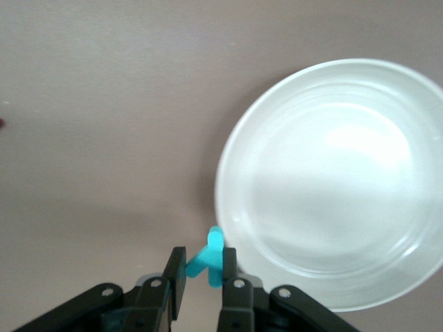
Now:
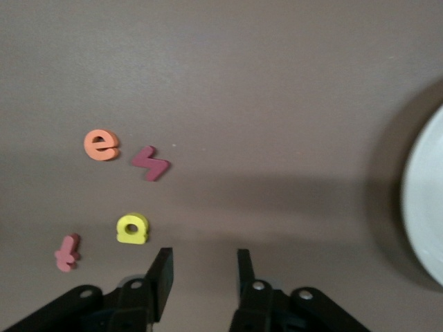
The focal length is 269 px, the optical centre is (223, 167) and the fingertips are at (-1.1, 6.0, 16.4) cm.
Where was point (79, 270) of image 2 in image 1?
out of view
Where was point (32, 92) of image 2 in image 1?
out of view
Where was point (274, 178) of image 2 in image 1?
[110, 152]
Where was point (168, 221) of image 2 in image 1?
out of view
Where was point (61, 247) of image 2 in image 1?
out of view
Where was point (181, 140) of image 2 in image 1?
[14, 98]
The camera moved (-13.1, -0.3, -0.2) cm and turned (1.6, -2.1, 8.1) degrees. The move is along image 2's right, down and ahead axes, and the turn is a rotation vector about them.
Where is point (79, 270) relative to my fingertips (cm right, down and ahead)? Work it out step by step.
In image 1: out of view, so can't triangulate
Depth by eye ≈ 24.2 cm
Right of the camera ≈ -13.1 cm
Down from the camera ≈ 9.5 cm
From the fingertips = (right, down, depth) − fingertips = (-13.1, 9.5, 24.2) − (-1.1, 6.0, 16.4) = (-12.0, 3.5, 7.8) cm
Would the fingertips close on that exact spot? no
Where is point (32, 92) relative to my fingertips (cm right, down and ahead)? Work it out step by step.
In image 1: out of view, so can't triangulate
Depth by eye ≈ 22.0 cm
Right of the camera ≈ -15.8 cm
Down from the camera ≈ -6.2 cm
From the fingertips = (right, down, depth) − fingertips = (-15.8, -6.2, 22.0) − (-1.1, 6.0, 16.4) = (-14.7, -12.2, 5.6) cm
Would the fingertips close on that exact spot? no
